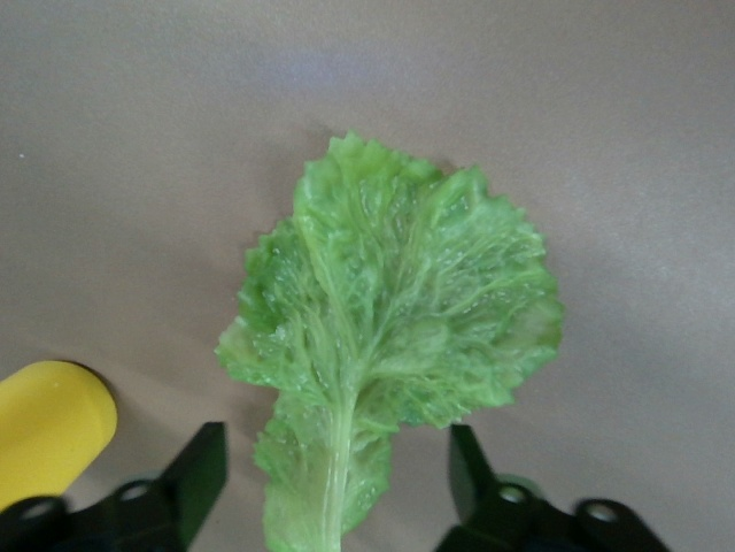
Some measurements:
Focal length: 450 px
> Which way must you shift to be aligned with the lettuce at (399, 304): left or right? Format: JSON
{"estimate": "right"}
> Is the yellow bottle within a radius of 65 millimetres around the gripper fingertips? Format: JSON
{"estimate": false}
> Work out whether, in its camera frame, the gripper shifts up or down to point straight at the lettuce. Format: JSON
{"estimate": "up"}
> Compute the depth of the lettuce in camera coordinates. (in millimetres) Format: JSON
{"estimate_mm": 156}
